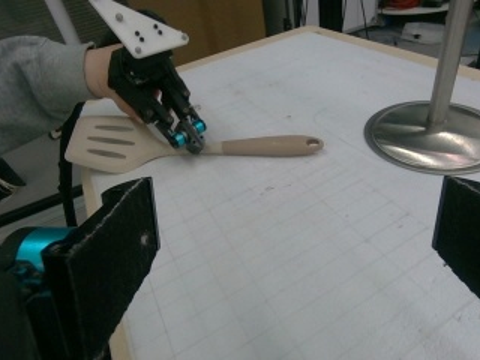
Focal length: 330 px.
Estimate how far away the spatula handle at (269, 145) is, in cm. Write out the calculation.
Physical span ≈ 11.6 cm
Edges: (222, 145), (323, 145)
Span in the image = 323 − 222 = 101 px
Depth = focal length × physical span / span in the image = 330 × 11.6 / 101 = 37.9 cm
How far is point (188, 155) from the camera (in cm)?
40.3
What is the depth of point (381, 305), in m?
0.219
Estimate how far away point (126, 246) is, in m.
0.079
